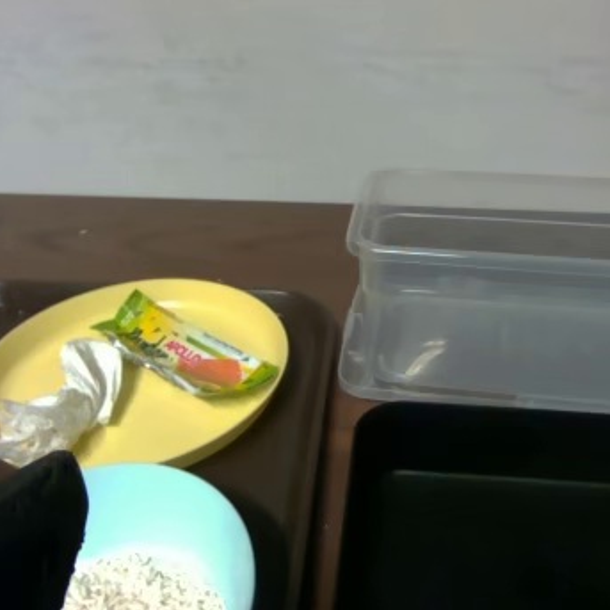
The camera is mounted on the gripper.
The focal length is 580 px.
Input: up or down in the cam view to aim at the black tray at (498,521)
Tell me briefly.
Output: Move the hand down.
Input: Would moving the gripper 6 centimeters in its pointing direction leave it still before the black tray at (498,521)? Yes or no?
Output: yes
Input: Does the robot need to move its hand up or down, as its camera sees things, to point at the light blue bowl at (162,513)? Tell me briefly.
Output: Go down.
Input: Which of the snack wrapper at (159,342) and the white tissue at (40,425) sits nearer to my fingertips? Tell me briefly.
Output: Closer one's the white tissue.
Input: If the gripper were to line up with the light blue bowl at (162,513), would it shift left or right? Tell me briefly.
Output: Left, that's it.
